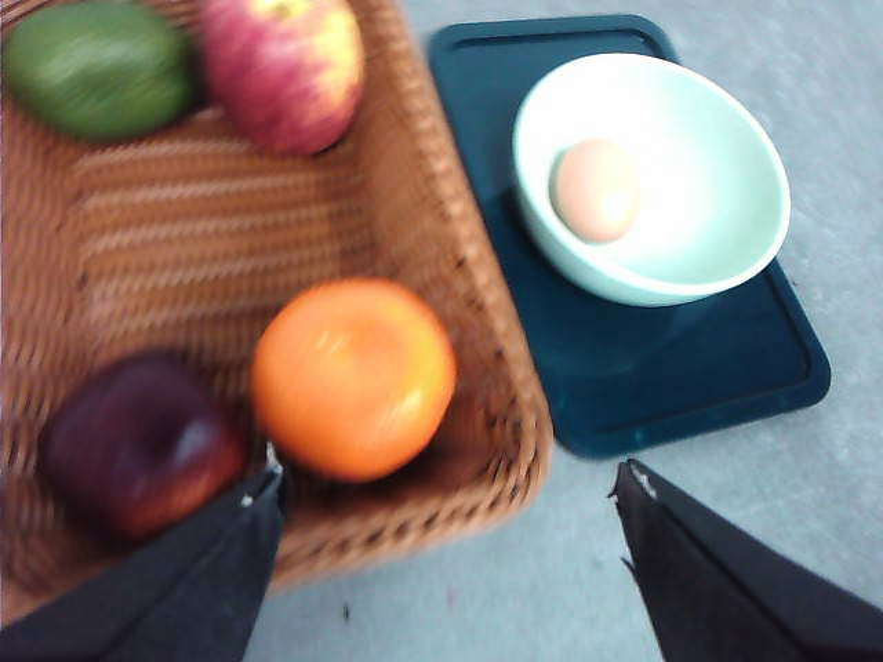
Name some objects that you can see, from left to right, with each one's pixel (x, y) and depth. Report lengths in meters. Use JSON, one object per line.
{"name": "green avocado", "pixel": [101, 71], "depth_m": 0.262}
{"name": "red apple", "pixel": [142, 444], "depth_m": 0.200}
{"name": "brown wicker basket", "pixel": [189, 237], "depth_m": 0.293}
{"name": "red apple", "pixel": [289, 75], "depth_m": 0.264}
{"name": "orange fruit", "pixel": [352, 379], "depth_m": 0.220}
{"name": "brown egg", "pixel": [595, 186], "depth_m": 0.327}
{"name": "dark blue tray", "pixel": [617, 379], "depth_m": 0.319}
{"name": "light green bowl", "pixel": [715, 210], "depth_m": 0.345}

